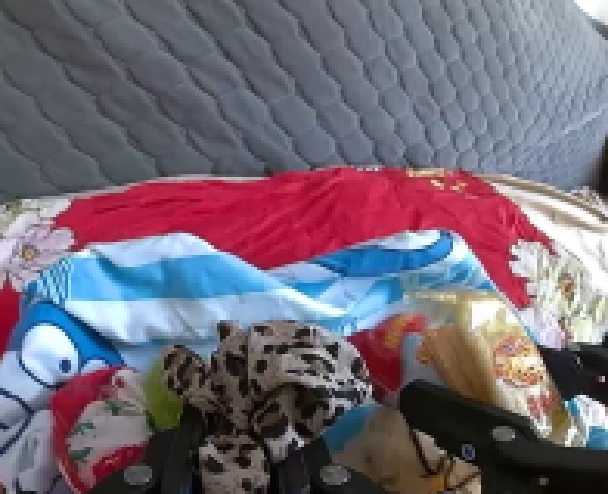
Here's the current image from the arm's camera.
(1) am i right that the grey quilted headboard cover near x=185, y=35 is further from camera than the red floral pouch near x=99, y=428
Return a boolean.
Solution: True
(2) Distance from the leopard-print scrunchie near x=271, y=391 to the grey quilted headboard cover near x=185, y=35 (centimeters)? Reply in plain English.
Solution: Estimated: 38.4 cm.
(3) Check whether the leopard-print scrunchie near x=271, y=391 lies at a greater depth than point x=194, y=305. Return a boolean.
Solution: False
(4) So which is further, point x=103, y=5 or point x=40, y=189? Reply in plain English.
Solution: Point x=40, y=189, it's more distant.
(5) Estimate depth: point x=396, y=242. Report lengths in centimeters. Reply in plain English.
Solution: Depth: 22.0 cm.
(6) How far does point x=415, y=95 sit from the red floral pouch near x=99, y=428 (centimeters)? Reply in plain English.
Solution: Looks like 56.5 cm.
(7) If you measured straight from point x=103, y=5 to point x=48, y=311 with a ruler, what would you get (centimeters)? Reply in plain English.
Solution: About 31.8 cm, straight-line.
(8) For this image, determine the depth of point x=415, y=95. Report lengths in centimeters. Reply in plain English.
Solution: That's 52.5 cm.
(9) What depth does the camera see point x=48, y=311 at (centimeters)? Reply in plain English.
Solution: Roughly 14.8 cm from the viewpoint.
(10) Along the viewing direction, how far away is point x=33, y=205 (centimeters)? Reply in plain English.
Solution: It's about 27.8 cm away.
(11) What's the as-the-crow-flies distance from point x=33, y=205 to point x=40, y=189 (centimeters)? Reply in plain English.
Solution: I get 7.6 cm.
